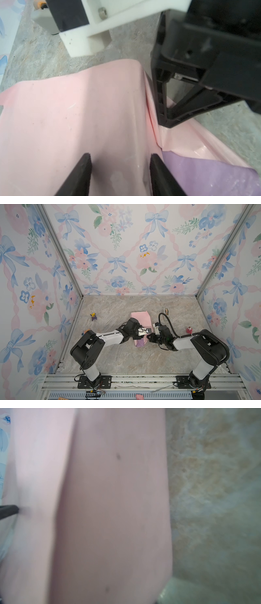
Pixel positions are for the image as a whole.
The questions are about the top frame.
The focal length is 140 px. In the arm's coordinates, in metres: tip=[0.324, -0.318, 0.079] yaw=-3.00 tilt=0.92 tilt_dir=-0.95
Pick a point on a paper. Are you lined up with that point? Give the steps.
Paper: at (67, 126)
Spot straight below the gripper: (121, 161)
Gap right in the picture ≈ -0.048 m
Gap up in the picture ≈ 0.023 m
Picture right, in the arm's axes = (cos(yaw), sin(yaw)) = (cos(-3.00), sin(-3.00)) = (-0.990, -0.141)
Picture up, in the arm's axes = (-sin(yaw), cos(yaw)) = (0.141, -0.990)
Move = gap right · picture right + gap up · picture up = -0.048 · (-0.990, -0.141) + 0.023 · (0.141, -0.990) = (0.051, -0.016) m
Goal = tip + move = (0.324, -0.318) + (0.051, -0.016) = (0.375, -0.334) m
Length of the move = √(0.051² + (-0.016)²) = 0.053 m
Lined up (within 0.02 m)? 0.053 ≥ 0.02, so no
